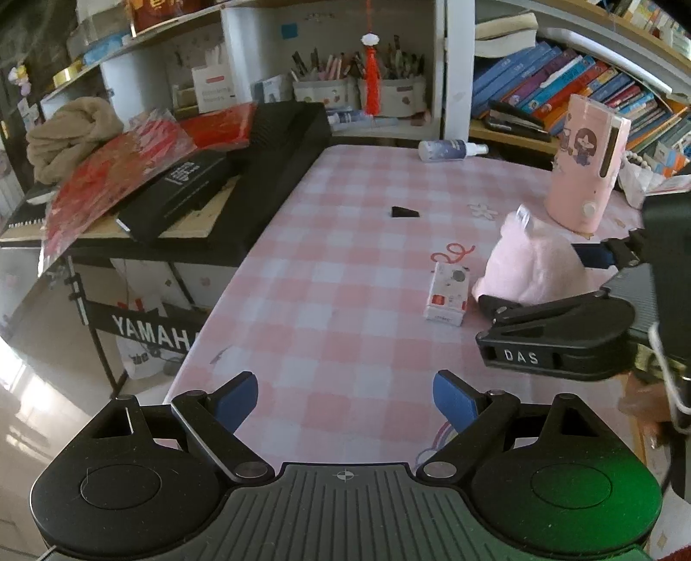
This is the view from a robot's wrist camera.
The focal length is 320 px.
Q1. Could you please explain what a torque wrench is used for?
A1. It is used to tighten bolts or nuts to a specific torque.

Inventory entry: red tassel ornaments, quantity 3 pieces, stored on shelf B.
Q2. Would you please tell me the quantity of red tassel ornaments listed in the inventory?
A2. The inventory lists 3 pieces.

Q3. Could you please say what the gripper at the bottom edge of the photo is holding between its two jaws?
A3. It isn't holding anything, as its jaws are open and empty.

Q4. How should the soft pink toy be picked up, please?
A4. Gently, with a light squeeze.

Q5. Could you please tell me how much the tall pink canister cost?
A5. I'm sorry, but I can't tell its price from a photo.

Q6. Kindly provide the distance between the tall pink canister at pixel (582, 159) and the spot at pixel (449, 150). Measure in inches. Return JSON.
A6. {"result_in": 8.4}

